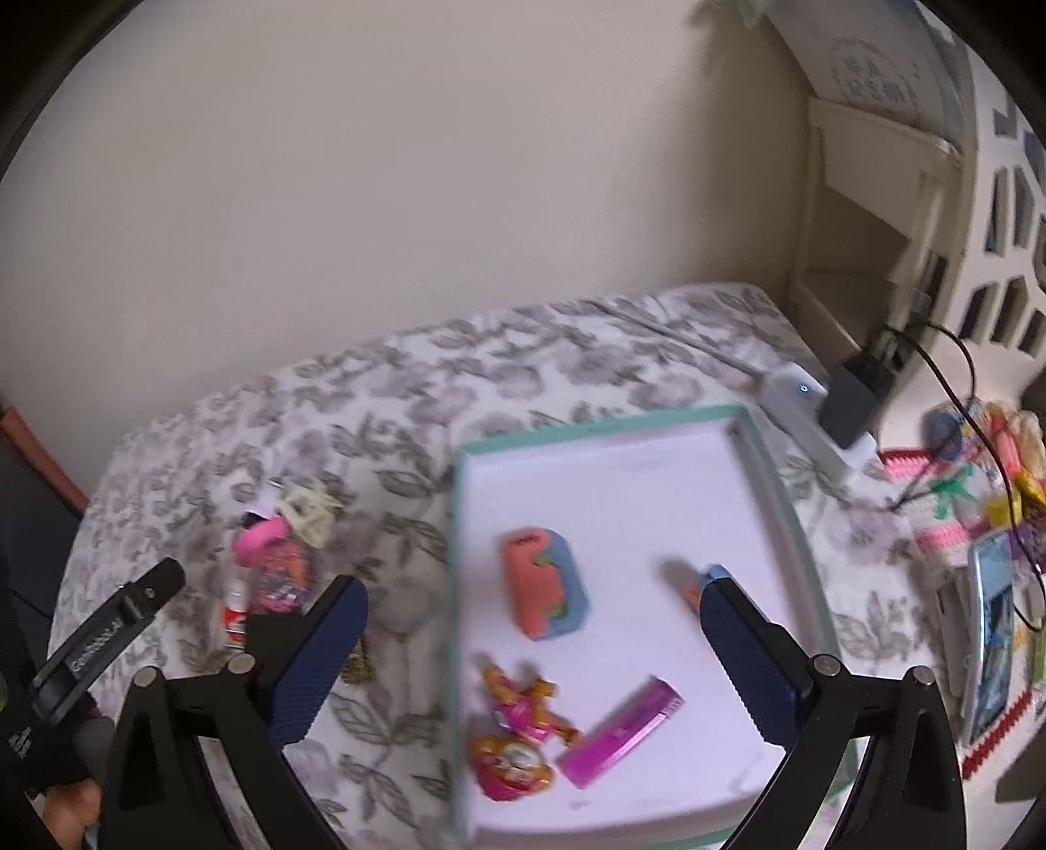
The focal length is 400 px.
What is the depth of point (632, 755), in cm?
17.9
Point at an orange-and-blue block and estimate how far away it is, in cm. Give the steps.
Position in the image: (546, 582)
Edges: (506, 591), (578, 574)
Apparent size = sqrt((578 - 506)^2 + (591 - 574)^2) = 74 px
True size: about 4.6 cm
Depth = focal length * true size / apparent size = 400 * 4.6 / 74 = 24.9 cm
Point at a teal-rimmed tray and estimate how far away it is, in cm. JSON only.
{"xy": [759, 454], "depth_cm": 26.6}
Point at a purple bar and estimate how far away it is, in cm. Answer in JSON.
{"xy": [622, 733], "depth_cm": 18.2}
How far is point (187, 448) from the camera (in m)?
0.44
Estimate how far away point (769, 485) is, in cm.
25.6
